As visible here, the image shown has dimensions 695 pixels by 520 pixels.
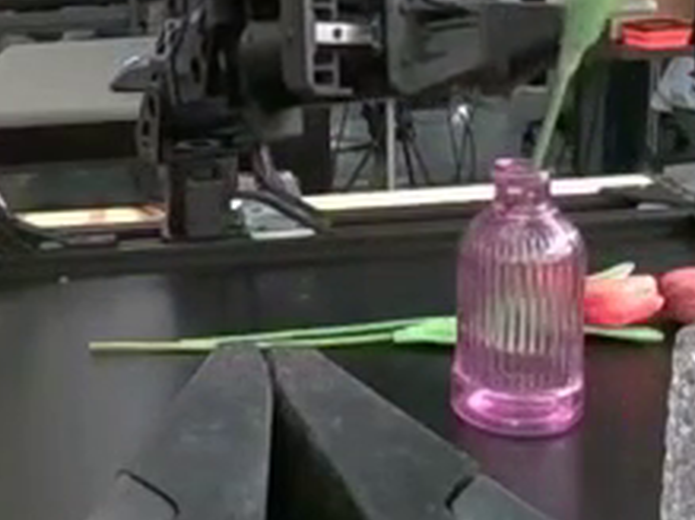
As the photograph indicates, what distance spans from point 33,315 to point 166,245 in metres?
0.12

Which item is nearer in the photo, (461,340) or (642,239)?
(461,340)

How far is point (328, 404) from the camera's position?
0.09m

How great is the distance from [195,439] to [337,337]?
0.54 metres

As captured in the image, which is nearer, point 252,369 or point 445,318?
point 252,369

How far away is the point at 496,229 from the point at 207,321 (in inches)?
8.68

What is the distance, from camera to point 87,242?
0.75 metres

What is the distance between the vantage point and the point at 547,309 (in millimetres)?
508

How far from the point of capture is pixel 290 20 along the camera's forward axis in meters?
0.46

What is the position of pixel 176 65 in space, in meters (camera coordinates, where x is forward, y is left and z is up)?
(0.655, 0.112, 0.126)

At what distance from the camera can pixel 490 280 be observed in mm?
508

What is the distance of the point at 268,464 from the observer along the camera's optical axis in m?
0.08

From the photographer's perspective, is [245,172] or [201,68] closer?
[201,68]

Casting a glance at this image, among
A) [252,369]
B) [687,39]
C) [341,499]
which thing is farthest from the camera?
[687,39]

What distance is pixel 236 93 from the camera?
60.7cm

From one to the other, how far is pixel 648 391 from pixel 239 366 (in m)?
0.50

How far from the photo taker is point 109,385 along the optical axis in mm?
567

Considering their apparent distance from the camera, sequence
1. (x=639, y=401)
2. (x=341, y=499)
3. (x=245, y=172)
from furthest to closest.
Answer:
(x=245, y=172) > (x=639, y=401) > (x=341, y=499)

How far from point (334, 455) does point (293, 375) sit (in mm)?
17

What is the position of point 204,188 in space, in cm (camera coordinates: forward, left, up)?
(73.5, 10.4, 5.1)

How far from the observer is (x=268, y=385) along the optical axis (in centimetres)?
9.3

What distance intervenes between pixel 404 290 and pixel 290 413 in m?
0.62

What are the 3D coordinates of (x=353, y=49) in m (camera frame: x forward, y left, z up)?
(0.470, -0.001, 0.096)
